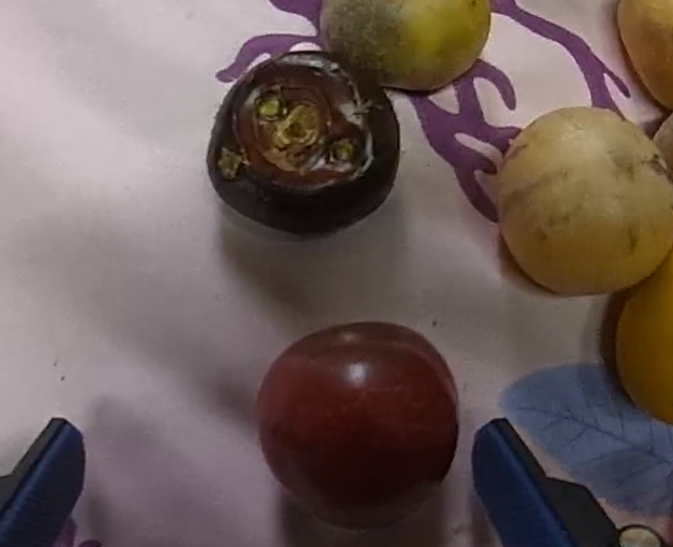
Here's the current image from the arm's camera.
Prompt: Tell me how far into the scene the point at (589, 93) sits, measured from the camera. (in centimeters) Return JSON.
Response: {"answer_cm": 14.3}

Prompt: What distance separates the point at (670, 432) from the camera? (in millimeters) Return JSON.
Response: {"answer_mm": 129}

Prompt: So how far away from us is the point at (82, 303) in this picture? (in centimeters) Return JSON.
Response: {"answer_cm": 12.8}

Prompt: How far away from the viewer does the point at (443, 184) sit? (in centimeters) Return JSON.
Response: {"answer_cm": 13.7}

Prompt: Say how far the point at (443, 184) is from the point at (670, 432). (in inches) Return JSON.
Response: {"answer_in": 3.5}

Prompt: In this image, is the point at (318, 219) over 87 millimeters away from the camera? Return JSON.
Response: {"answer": true}

